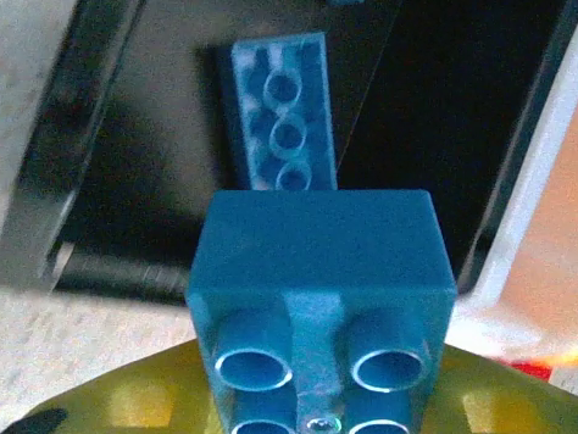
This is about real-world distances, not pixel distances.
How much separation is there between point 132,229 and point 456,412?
131mm

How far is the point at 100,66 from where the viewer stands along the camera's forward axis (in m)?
0.084

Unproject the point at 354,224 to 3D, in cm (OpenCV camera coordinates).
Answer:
(0.9, 0.1, 6.8)

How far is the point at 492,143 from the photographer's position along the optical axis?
13.7 centimetres

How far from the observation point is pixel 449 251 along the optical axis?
0.467 feet

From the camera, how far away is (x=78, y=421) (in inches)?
2.53

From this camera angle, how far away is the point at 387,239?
0.066 meters

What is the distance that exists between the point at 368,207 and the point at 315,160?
0.098 meters

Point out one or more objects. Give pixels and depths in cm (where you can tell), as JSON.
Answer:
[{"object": "blue brick", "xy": [317, 263], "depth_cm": 6.3}, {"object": "black bin", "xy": [72, 178]}]

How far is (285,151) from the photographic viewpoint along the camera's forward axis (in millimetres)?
161

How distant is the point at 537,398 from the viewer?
0.218ft

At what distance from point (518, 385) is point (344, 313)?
0.101 feet

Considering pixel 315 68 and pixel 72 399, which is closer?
pixel 72 399

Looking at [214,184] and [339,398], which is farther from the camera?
[214,184]

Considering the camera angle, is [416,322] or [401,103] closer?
[416,322]

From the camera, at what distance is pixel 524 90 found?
0.432ft

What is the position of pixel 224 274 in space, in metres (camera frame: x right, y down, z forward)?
(-0.008, 0.007, 0.062)

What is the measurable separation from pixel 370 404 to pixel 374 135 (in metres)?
0.127
